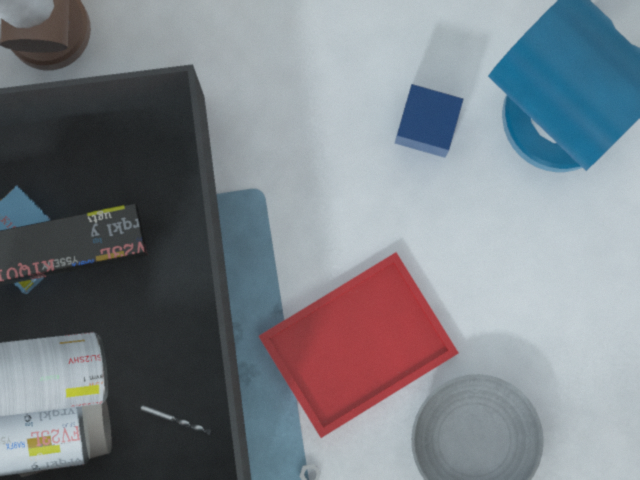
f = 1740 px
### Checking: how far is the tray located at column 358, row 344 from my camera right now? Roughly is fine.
Roughly 1.8 m.

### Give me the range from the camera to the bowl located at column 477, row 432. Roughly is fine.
1.7 m.

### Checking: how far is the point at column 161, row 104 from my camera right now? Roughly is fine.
1.8 m.

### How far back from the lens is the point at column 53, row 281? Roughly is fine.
1.8 m.

